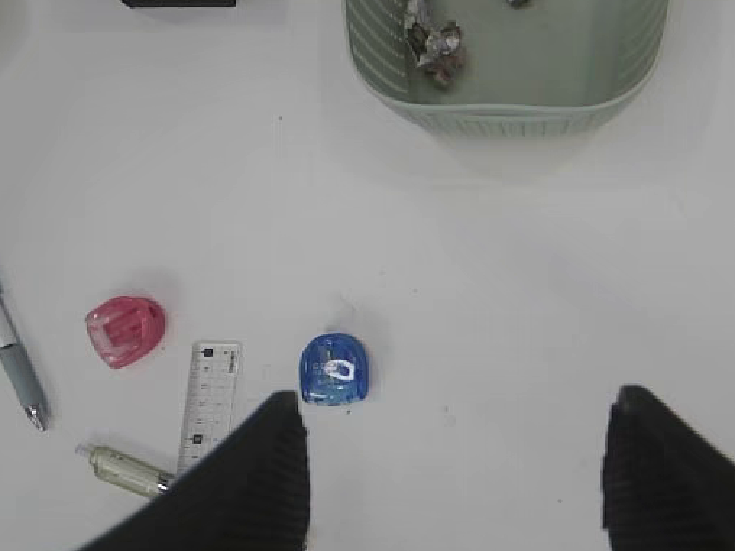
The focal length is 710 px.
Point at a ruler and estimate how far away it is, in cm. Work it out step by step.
Location: (216, 359)
Opposite edges: (185, 405), (232, 411)
Apparent span = √((232 - 185)² + (411 - 405)²) = 47 px
Physical span ≈ 2.9 cm
Depth = focal length · physical span / apparent span = 710 · 2.9 / 47 = 43.8 cm
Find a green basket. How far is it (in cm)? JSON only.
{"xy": [557, 64], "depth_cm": 41.5}
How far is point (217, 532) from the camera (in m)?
0.079
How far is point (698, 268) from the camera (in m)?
0.398
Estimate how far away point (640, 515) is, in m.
0.100
